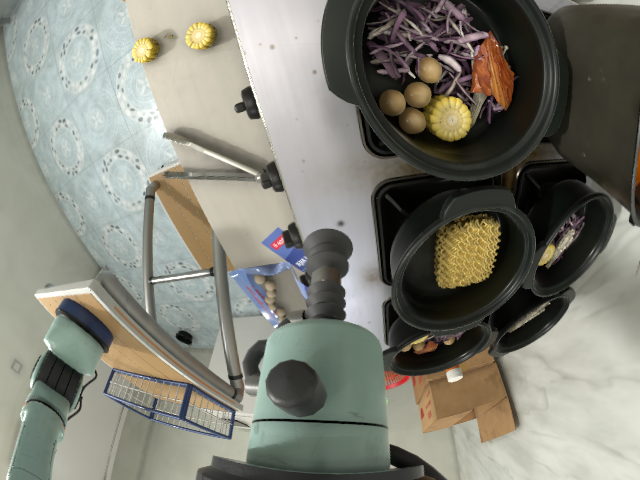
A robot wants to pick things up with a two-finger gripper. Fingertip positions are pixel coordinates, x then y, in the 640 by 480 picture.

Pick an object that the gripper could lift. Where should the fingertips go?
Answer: [[197, 55], [211, 18]]

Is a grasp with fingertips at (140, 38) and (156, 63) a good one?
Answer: Yes

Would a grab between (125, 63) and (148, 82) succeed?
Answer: No

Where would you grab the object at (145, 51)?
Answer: [[146, 67], [152, 32]]

